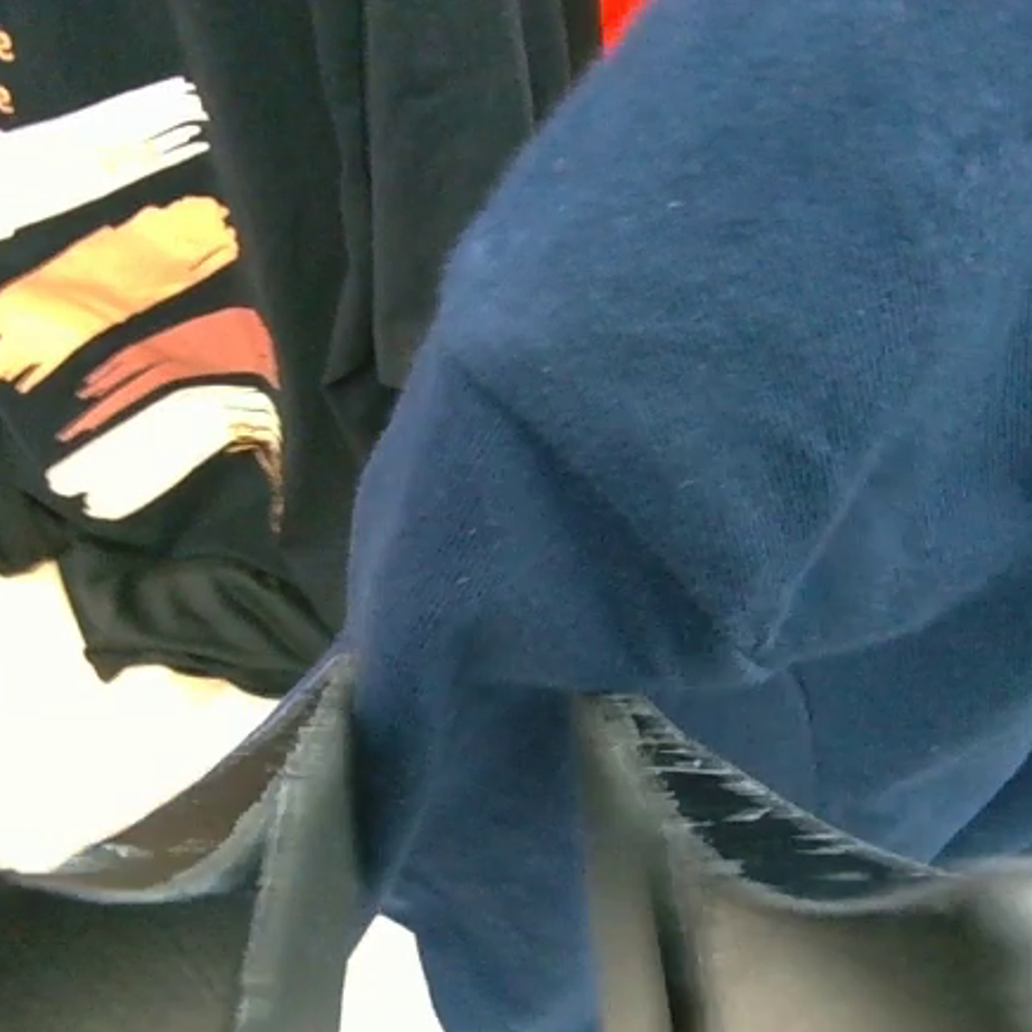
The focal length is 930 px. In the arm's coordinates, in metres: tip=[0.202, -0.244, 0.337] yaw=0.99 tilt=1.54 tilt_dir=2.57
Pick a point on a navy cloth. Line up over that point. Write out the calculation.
Navy cloth: pixel (801, 434)
Spot straight below the gripper: (475, 683)
Error right in the picture ≈ 0.046 m
Error up in the picture ≈ 0.010 m
Picture right, in the arm's axes = (cos(yaw), sin(yaw)) = (cos(0.99), sin(0.99)) = (0.549, 0.836)
Picture up, in the arm's axes = (-sin(yaw), cos(yaw)) = (-0.836, 0.549)
Move = error right × picture right + error up × picture up = 0.046 × (0.549, 0.836) + 0.010 × (-0.836, 0.549) = (0.017, 0.044) m
Goal = tip + move = (0.202, -0.244) + (0.017, 0.044) = (0.219, -0.200) m
Distance to move = √(0.017² + 0.044²) = 0.047 m
Already lined up (within 0.02 m)? 0.047 ≥ 0.02, so no
